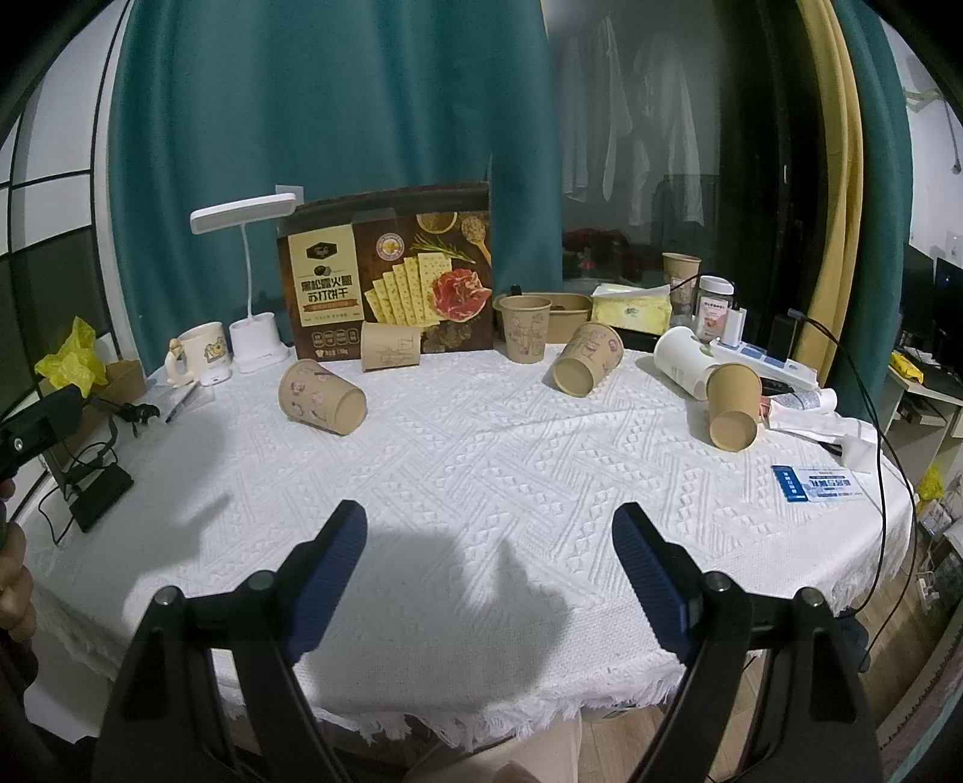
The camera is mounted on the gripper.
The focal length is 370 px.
Input: After rotating the photo 90 degrees counterclockwise, is the plain cup at column 593, row 352 lower or higher than the mug at column 202, row 346?
Output: higher
Input: If this photo were converted to a disparity image with closer points shown lighter, which would be lighter, the lamp at column 256, row 341 or the brown paper cup at column 312, row 395?
Output: the brown paper cup
Input: Would turning the camera right swing it toward or away from the mug at column 202, row 346?
Output: away from
Input: If the lamp at column 256, row 341 is tapped gently on its right side as the camera sees it, so it shifts a bit, are the plain cup at column 593, row 352 and the lamp at column 256, row 341 closer together or further apart afterwards?
Output: further apart
Input: If this image were projected onto a see-through screen, is the lamp at column 256, row 341 on the right or left for viewers on the projector's side?
Output: left
Input: To get the lamp at column 256, row 341 sharp after focusing on the brown paper cup at column 312, row 395, would the focus have to move farther out?
Output: yes
